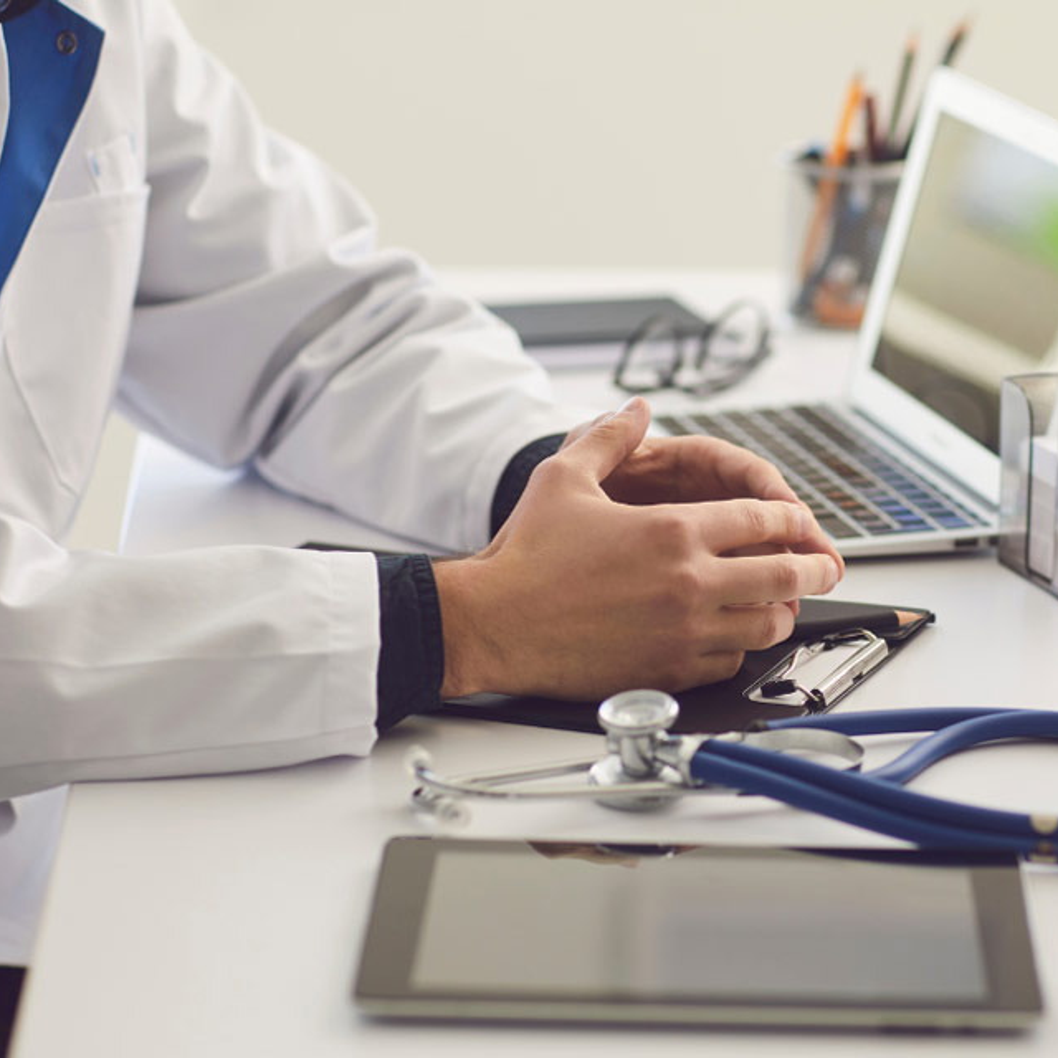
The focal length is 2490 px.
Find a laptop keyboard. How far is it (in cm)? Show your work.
Position in the image: (837, 471)
Edge pixels: (660, 417), (982, 524)
Size in the image = sqrt((982 - 660)**2 + (524 - 417)**2) = 339 px
Physical size ~ 17.9 cm
Depth = focal length * physical size / size in the image = 2490 * 17.9 / 339 = 131.5 cm
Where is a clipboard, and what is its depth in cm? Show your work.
Position in the image: (759, 681)
Edge pixels: (433, 714), (934, 617)
Size in the image = sqrt((934 - 433)**2 + (714 - 617)**2) = 510 px
Physical size ~ 21.7 cm
Depth = focal length * physical size / size in the image = 2490 * 21.7 / 510 = 105.9 cm
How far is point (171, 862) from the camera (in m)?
0.931
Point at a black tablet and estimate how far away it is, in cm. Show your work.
Position in the image: (698, 934)
Edge pixels: (367, 929), (1029, 944)
Size in the image = sqrt((1029 - 367)**2 + (944 - 929)**2) = 662 px
Physical size ~ 23.1 cm
Depth = focal length * physical size / size in the image = 2490 * 23.1 / 662 = 86.9 cm
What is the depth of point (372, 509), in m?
1.269
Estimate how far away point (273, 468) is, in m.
1.332
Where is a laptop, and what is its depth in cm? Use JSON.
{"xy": [951, 324], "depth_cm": 133.4}
